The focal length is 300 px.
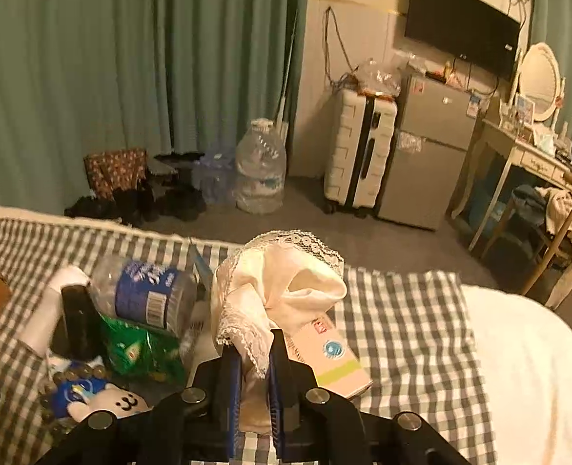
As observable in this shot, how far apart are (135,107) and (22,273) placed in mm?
1603

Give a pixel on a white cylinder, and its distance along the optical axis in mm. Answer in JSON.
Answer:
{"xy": [51, 309], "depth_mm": 208}

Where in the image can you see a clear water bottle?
(146, 292)

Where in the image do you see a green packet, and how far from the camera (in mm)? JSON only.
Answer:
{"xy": [137, 350], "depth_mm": 183}

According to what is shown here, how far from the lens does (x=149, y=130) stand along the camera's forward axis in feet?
5.64

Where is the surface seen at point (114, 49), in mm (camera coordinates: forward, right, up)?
(1179, -853, 997)

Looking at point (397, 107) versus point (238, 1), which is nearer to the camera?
point (397, 107)

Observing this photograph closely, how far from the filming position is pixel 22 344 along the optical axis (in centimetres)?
19.8

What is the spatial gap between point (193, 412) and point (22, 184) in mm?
1213

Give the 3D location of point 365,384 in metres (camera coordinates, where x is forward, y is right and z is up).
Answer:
(0.199, 0.062, -0.111)

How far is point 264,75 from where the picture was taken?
1.62 m

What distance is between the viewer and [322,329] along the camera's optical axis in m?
0.23

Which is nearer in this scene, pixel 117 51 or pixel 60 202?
pixel 60 202

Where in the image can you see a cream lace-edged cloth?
(278, 287)

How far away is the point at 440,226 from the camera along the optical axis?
1.64m

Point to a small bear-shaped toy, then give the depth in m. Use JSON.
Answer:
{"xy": [117, 402], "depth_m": 0.146}

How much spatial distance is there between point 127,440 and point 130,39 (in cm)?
185.1

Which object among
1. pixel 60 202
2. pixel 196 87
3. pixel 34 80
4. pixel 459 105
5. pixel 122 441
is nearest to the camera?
pixel 122 441

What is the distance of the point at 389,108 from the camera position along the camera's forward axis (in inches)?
48.11

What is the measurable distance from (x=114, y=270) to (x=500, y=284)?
1670 mm

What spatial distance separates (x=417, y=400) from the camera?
0.21 metres

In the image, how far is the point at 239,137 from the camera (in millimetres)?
1856
